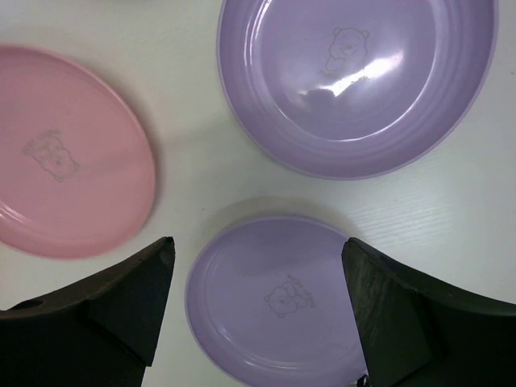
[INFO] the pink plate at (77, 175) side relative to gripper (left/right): Left
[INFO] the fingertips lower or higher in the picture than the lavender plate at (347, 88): Lower
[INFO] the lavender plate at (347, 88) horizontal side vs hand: Right
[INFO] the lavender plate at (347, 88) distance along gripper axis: 15 centimetres
